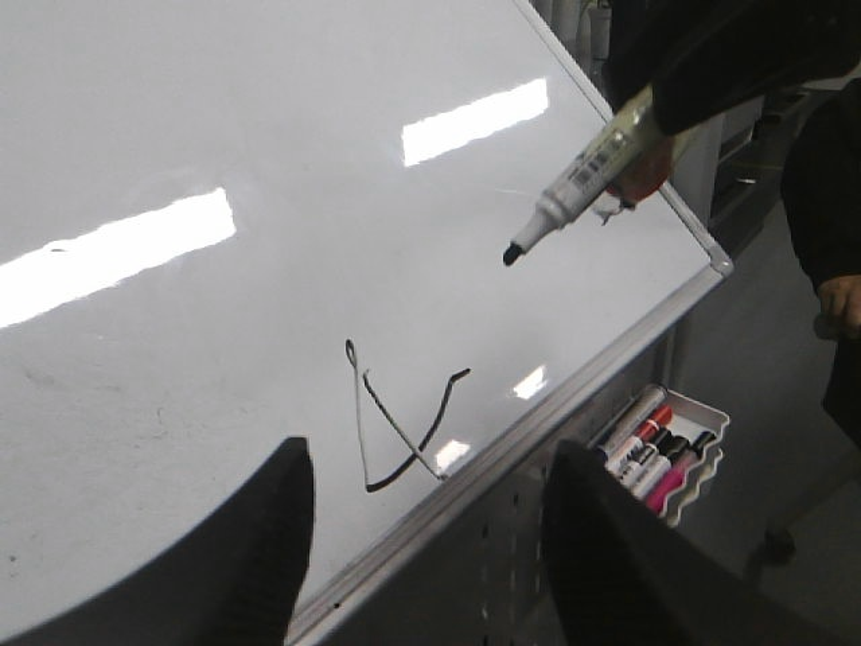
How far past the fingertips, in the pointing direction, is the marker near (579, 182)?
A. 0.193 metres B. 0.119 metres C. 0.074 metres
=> B.
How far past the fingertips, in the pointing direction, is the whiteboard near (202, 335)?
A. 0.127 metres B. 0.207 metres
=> B.
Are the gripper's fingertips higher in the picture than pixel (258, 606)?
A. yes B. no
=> A.
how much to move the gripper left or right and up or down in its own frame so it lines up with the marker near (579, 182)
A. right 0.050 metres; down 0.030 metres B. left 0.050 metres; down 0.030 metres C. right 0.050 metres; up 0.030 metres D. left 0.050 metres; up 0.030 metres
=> C.
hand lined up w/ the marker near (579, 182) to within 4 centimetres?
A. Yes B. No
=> B.
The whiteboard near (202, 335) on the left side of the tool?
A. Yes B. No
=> A.
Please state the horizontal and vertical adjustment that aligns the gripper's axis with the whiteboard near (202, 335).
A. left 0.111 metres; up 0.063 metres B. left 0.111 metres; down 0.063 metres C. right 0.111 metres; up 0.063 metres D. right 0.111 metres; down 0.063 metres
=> B.
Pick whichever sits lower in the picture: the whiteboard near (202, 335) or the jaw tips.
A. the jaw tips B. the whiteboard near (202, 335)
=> A.
